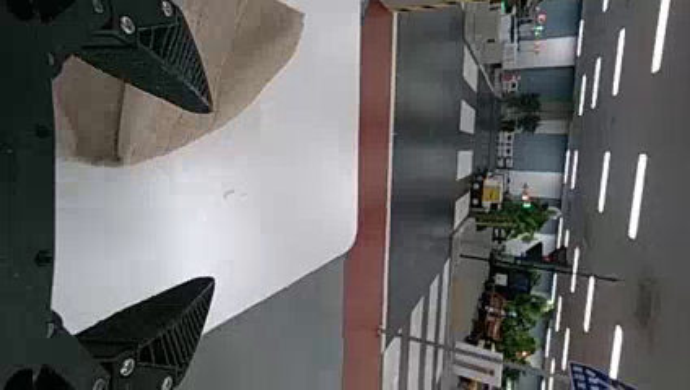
In this photo, of the towel located at (236,73) and the spot at pixel (585,99), the more distant one is the spot at pixel (585,99).
Between the spot at pixel (664,21) and the spot at pixel (591,67), the one lying at greater depth is the spot at pixel (591,67).
The spot at pixel (563,169) appears at a camera distance of 13.1 m.
